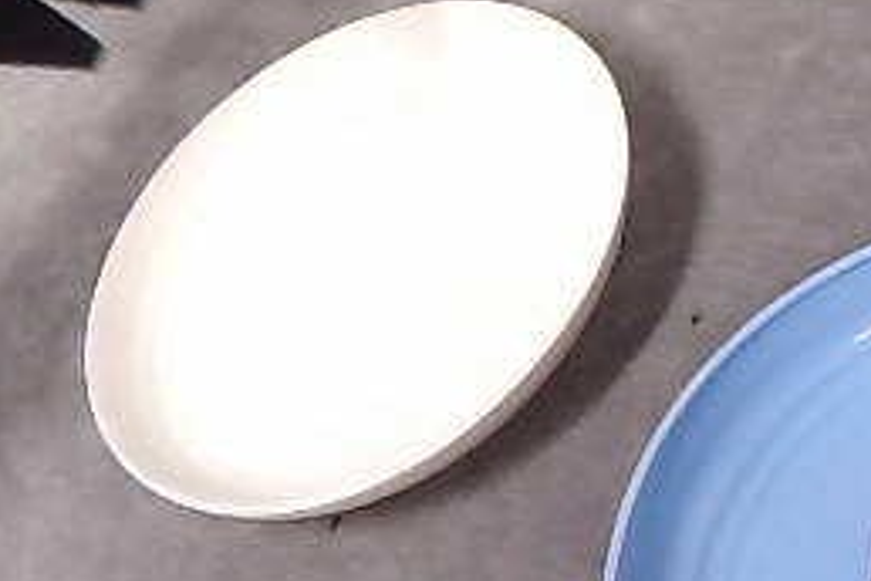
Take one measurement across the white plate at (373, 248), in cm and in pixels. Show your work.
Actual size ≈ 19.5 cm
Edges: (130, 472), (592, 52)
Size in pixels = √((592 − 130)² + (472 − 52)²) = 624 px
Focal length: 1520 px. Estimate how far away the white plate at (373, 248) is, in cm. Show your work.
Depth = focal length × actual size / size in pixels = 1520 × 19.5 / 624 = 47.5 cm
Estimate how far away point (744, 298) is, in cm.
42.7
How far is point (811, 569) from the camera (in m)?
0.362
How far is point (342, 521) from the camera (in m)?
0.455
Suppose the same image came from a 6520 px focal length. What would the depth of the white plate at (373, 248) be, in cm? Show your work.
Depth = focal length × actual size / size in pixels = 6520 × 19.5 / 624 = 203.8 cm
